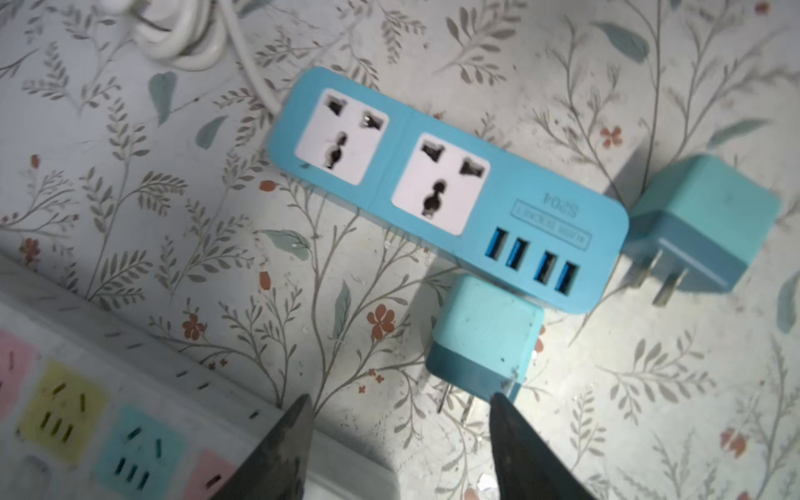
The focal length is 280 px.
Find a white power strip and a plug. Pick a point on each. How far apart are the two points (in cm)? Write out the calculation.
White power strip: at (130, 390), depth ≈ 12.6 cm
Plug: at (484, 338), depth ≈ 12.1 cm
Difference across the image ≈ 16.0 cm
Depth difference = 12.6 - 12.1 = 0.5 cm
Straight-line distance = √(difference across the image² + depth difference²) = √(16.0² + 0.5²) = 16.0 cm
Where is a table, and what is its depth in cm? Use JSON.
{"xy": [648, 411], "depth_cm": 13.8}
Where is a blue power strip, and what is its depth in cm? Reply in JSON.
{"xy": [446, 190], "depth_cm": 12.3}
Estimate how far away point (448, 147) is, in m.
0.124
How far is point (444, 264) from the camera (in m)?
0.151
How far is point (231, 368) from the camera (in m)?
0.154
